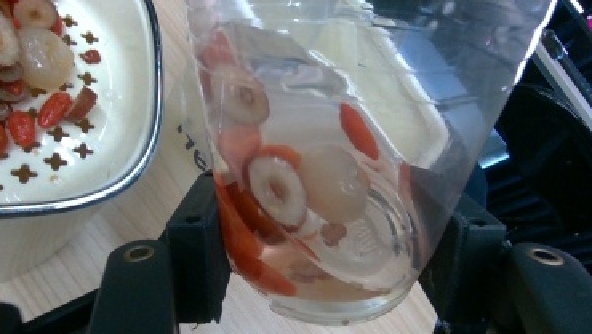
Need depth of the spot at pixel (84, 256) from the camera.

214 mm

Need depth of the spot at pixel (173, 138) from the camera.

252 mm

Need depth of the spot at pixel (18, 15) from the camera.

129 mm

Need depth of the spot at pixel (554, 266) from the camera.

64 mm

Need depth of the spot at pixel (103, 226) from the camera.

229 mm

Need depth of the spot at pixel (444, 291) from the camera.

78 mm

